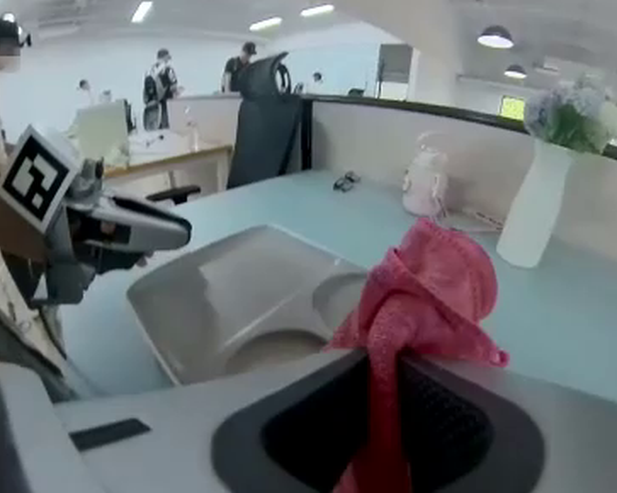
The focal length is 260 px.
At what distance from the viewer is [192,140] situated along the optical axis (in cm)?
131.3

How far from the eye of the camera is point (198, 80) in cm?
466.1

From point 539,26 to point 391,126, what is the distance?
5.17 metres

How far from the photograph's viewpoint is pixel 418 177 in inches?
19.92

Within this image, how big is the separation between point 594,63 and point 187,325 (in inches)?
250.66

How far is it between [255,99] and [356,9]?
3234mm

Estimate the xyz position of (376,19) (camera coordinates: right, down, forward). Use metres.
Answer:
(0.779, -3.379, 2.876)

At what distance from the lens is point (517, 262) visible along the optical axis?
36.8 centimetres

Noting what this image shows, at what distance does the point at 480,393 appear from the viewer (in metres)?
0.06

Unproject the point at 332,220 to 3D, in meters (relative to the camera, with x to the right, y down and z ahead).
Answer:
(0.051, -0.058, 0.563)

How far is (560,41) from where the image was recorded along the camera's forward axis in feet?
7.23

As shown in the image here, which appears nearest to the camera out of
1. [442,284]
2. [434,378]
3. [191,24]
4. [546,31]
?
[434,378]

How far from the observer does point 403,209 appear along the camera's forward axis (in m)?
0.59

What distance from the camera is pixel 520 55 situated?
3.08 metres

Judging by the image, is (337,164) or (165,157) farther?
(165,157)

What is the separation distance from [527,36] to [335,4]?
379.1 centimetres

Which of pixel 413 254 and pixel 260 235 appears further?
pixel 260 235

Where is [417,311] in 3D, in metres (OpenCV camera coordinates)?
(0.043, 0.028, 0.097)

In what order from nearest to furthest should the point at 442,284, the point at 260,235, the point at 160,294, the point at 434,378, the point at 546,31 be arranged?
the point at 434,378
the point at 442,284
the point at 160,294
the point at 260,235
the point at 546,31

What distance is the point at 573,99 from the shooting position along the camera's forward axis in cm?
18.4

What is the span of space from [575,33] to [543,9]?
76.8 centimetres

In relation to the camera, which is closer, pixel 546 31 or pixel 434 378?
pixel 434 378

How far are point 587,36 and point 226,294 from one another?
18.951ft
